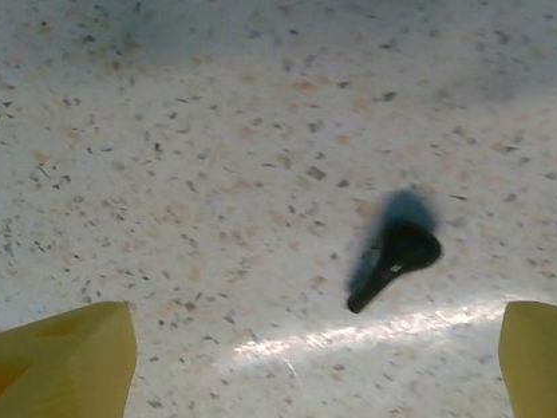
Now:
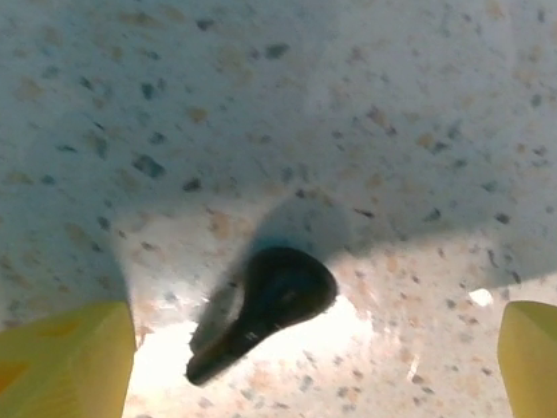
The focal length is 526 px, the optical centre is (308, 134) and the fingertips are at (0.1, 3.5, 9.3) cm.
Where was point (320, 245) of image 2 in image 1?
[430, 220]
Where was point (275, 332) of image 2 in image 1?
[402, 276]
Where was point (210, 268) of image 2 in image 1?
[358, 236]
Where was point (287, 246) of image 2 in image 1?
[408, 221]
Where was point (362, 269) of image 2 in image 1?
[461, 236]
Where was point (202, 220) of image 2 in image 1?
[351, 205]
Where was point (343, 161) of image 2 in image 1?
[440, 163]
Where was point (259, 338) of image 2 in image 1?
[391, 279]
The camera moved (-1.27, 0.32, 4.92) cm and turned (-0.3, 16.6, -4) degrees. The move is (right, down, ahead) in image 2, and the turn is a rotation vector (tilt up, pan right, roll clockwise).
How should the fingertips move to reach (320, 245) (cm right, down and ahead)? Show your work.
In image 1: (430, 220)
Lens distortion: small
With the camera's turn undone = (430, 220) rotated by (0.3, -16.6, 4) degrees = (270, 218)
Parallax in x = 270 - 320 = -50 px
Pixels from centre = 270 - 308 = -38 px
Depth = (focal length * move right - pixels from centre * move ahead) / parallax = (526 * (-1.27) - (-38) * 4.92) / (-50) = (-668.02 - (-186.96)) / (-50) = -481.06 / (-50) = 9.6 cm
Right of the camera = (x - centre x) * depth / focal length = (320 - 308) * 9.6 / 526 = 0.2 cm
Down from the camera = (y - centre y) * depth / focal length = (245 - 134) * 9.6 / 526 = 2.0 cm
Offset = (right, down, depth) - fingertips = (0.2, 2.0, 9.6) - (0.1, 3.5, 9.3) = (0.1, -1.5, 0.3) cm
Between the fingers? maybe
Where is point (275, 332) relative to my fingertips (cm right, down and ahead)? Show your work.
In image 1: (402, 276)
Lens distortion: small
With the camera's turn undone = (402, 276) rotated by (0.3, -16.6, 4) degrees = (238, 273)
Parallax in y = 273 - 332 = -59 px
Pixels from centre = 273 - 134 = 139 px
Depth = (focal length * move down - pixels from centre * move ahead) / parallax = (526 * 0.32 - 139 * 4.92) / (-59) = (168.32 - 683.88) / (-59) = -515.56 / (-59) = 8.7 cm
Right of the camera = (x - centre x) * depth / focal length = (275 - 308) * 8.7 / 526 = -0.5 cm
Down from the camera = (y - centre y) * depth / focal length = (332 - 134) * 8.7 / 526 = 3.3 cm
Offset = (right, down, depth) - fingertips = (-0.5, 3.3, 8.7) - (0.1, 3.5, 9.3) = (-0.6, -0.2, -0.6) cm
Between the fingers? yes
